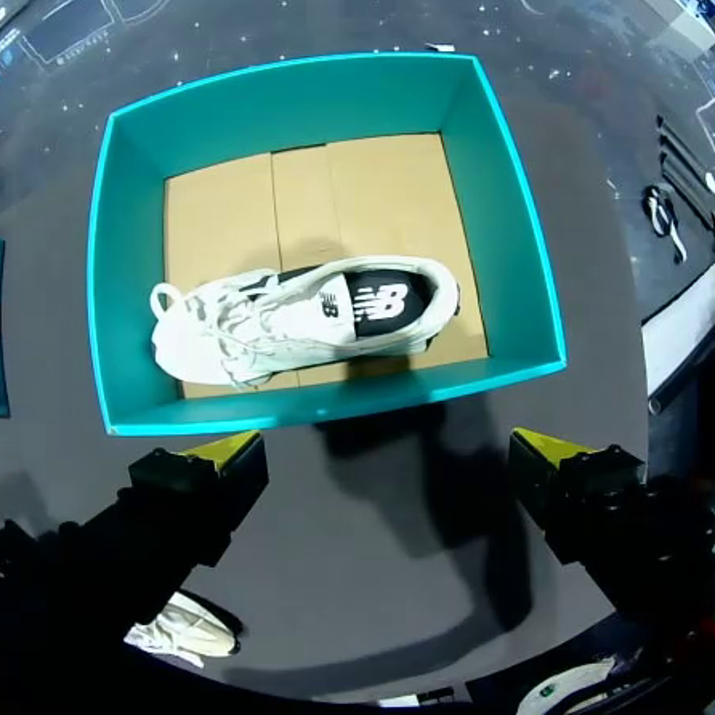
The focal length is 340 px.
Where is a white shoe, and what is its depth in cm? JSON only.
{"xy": [308, 311], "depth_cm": 26.1}
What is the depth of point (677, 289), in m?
1.337
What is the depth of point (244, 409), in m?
0.244
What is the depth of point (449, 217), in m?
0.381
